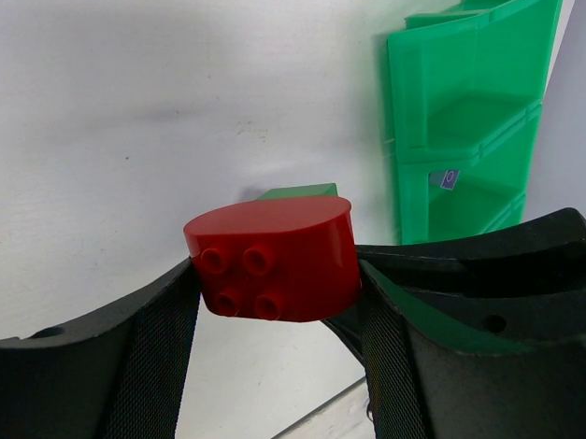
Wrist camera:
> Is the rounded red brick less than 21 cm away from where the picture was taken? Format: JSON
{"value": true}
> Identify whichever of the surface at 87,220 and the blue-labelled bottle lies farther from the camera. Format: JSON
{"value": null}
